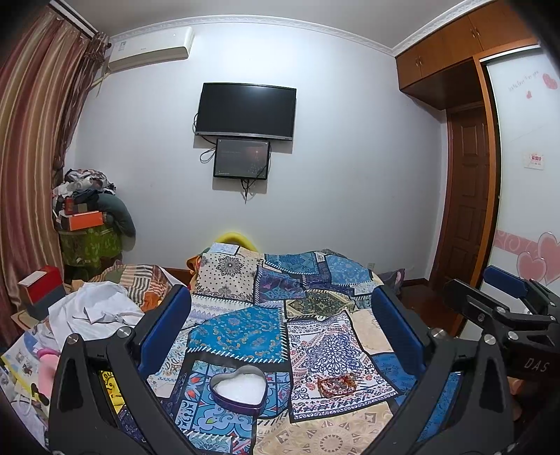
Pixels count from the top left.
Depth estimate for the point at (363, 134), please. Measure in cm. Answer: 163.2 cm.
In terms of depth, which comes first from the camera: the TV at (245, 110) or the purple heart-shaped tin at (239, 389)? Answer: The purple heart-shaped tin.
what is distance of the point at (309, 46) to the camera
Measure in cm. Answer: 141.5 cm.
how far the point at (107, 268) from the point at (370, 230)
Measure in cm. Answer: 205.0 cm.
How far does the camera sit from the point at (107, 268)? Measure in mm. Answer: 977 mm.
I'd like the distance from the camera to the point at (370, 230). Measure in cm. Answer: 180.8 cm.
